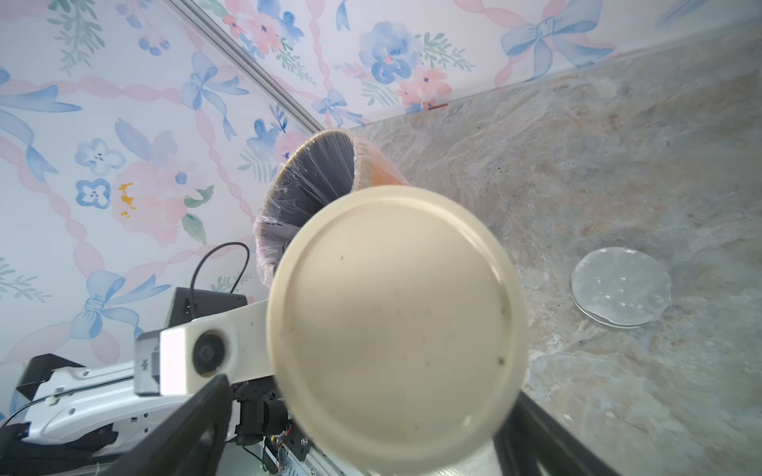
Operator: hmm, the round silver lid... left of my hand or right?
a) right b) left
Robot: a
Operator: Tell me whether the jaws would still fall short of the round silver lid once pushed 0.29 m along their axis.
a) No b) Yes
Robot: a
